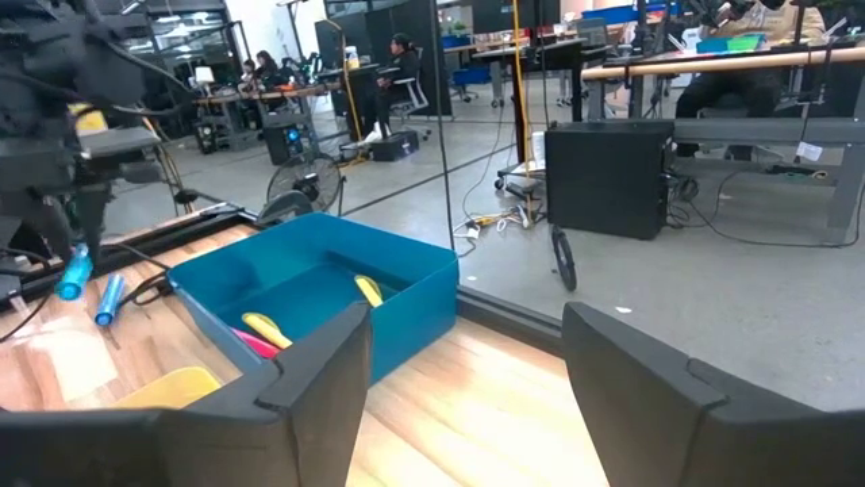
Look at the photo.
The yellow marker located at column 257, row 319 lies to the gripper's left.
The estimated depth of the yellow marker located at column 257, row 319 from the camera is 430 mm.
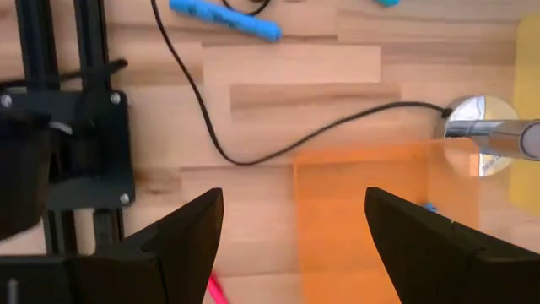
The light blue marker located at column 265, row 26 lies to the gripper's left.
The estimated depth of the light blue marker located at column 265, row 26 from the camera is 292 mm.
